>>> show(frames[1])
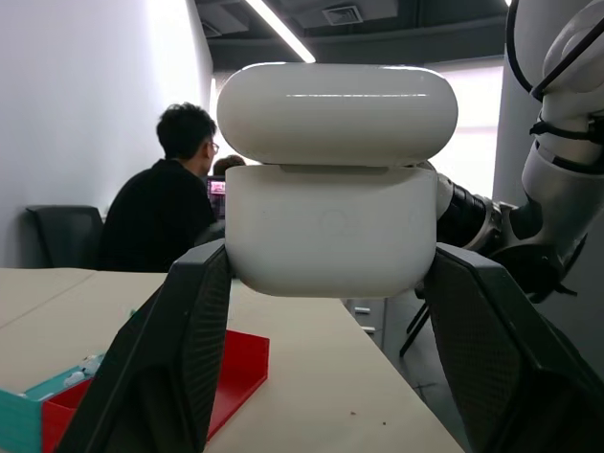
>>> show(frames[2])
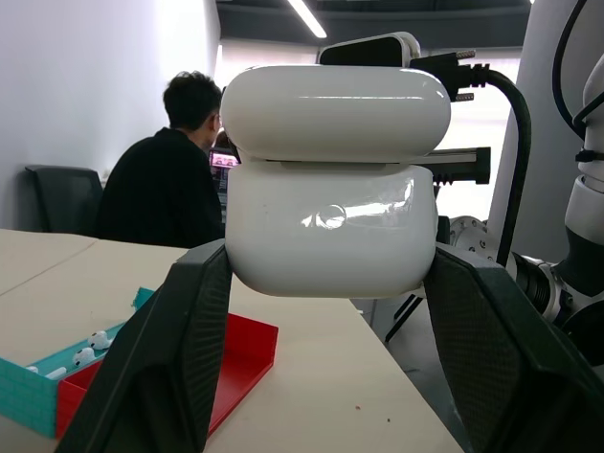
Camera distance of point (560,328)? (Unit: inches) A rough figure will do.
12 inches
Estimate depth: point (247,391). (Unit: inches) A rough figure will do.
12 inches
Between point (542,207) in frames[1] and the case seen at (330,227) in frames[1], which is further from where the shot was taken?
point (542,207) in frames[1]
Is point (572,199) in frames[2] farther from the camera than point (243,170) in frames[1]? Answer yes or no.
yes
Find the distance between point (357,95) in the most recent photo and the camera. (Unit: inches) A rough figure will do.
3 inches
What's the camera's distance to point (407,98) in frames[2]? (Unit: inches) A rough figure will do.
3 inches
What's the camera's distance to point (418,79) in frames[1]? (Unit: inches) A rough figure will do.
3 inches
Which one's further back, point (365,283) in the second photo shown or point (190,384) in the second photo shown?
point (365,283) in the second photo shown
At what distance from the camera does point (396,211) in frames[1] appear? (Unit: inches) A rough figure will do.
3 inches
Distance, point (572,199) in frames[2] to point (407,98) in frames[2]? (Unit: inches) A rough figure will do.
12 inches
